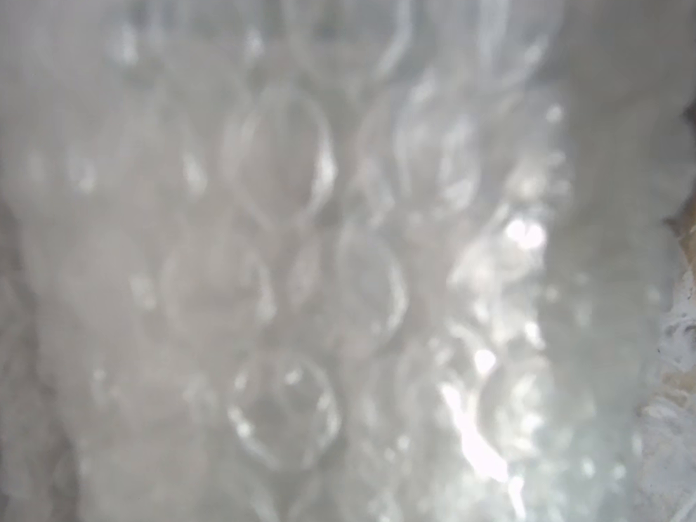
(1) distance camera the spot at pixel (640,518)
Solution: 14.7 centimeters
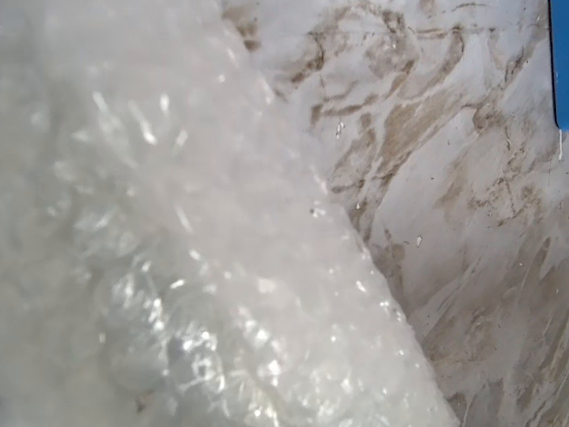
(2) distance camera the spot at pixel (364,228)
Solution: 17.3 centimeters
